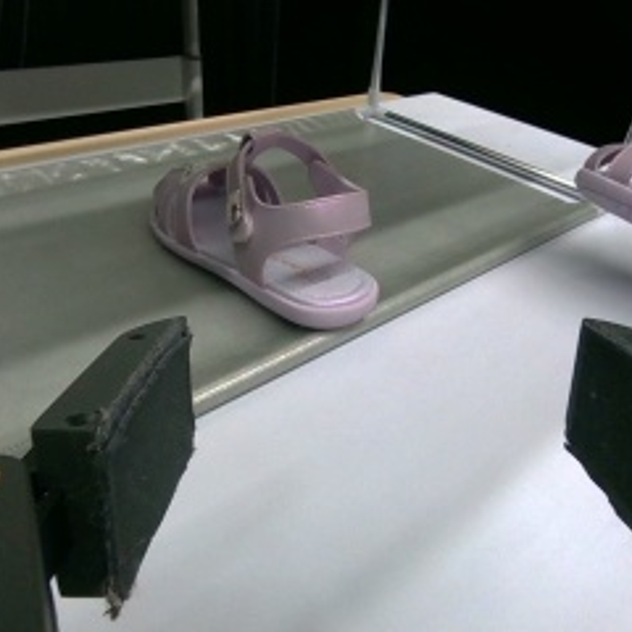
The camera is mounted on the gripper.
<question>Could you tell me whether the resting sandal at (272, 243) would fit into a gap 200 mm wide? Reply YES or NO.</question>
<answer>YES</answer>
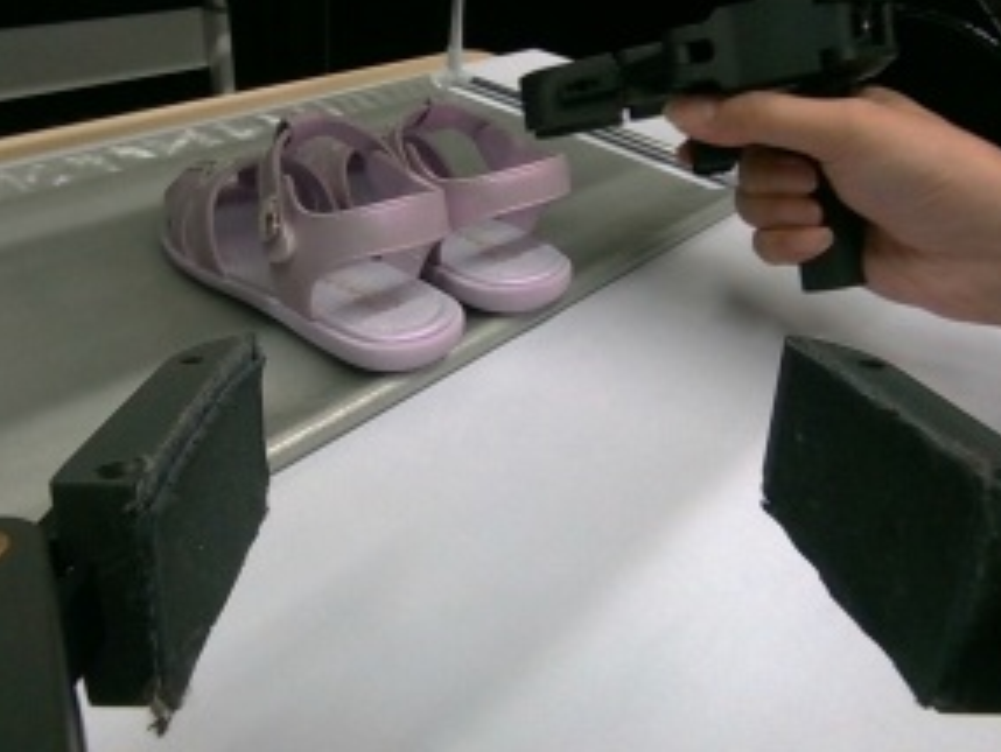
<question>Could you tell me whether the sandal at (306, 229) would fit into a gap 100 mm wide? Reply YES or NO.</question>
<answer>YES</answer>
